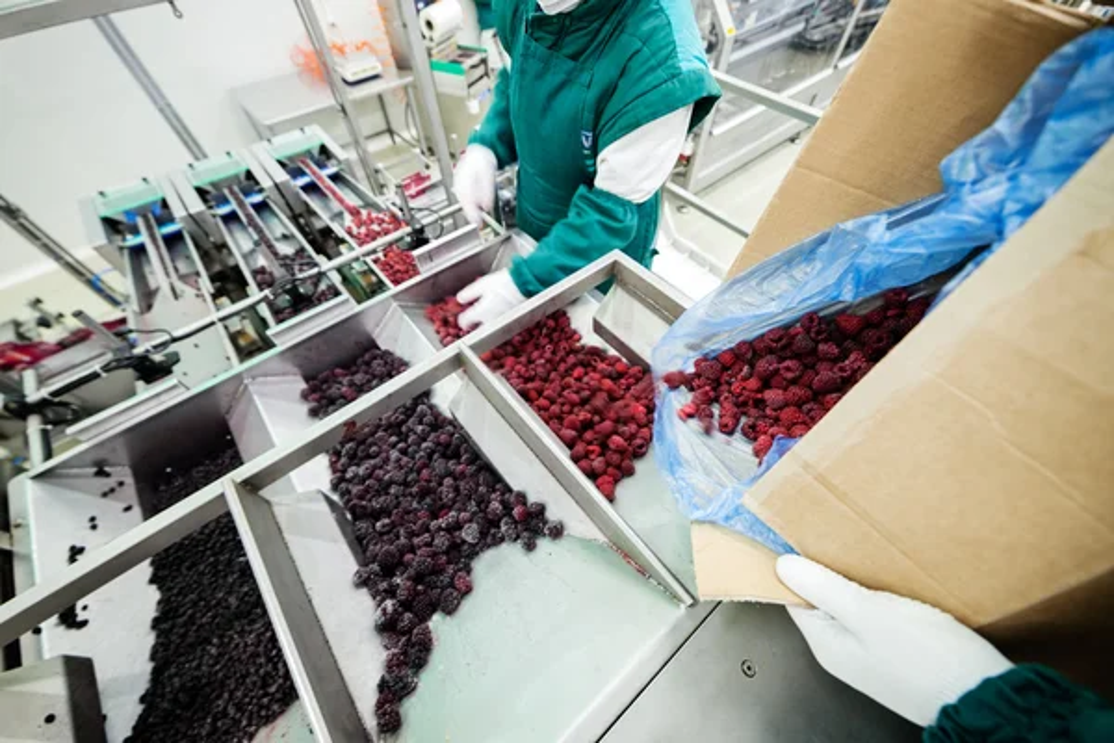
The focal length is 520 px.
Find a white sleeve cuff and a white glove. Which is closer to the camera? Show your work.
White sleeve cuff: pixel (643, 156), depth ≈ 81.2 cm
White glove: pixel (888, 643), depth ≈ 44.8 cm
Comparison: 44.8 < 81.2
Closer: white glove
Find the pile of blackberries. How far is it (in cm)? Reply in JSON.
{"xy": [422, 528], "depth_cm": 77.0}
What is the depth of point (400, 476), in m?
0.822
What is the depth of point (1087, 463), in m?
0.343
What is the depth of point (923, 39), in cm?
42.5
